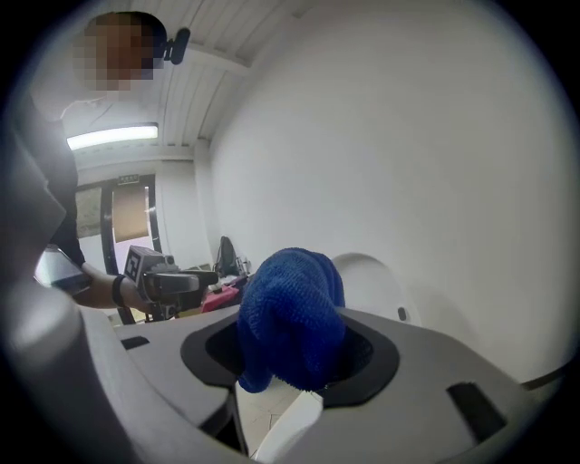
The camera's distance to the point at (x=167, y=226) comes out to 1459 mm.
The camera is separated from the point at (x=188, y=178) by 1632 mm.
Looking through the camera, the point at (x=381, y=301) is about 354 mm away.
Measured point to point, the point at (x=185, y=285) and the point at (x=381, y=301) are 503 mm apart.
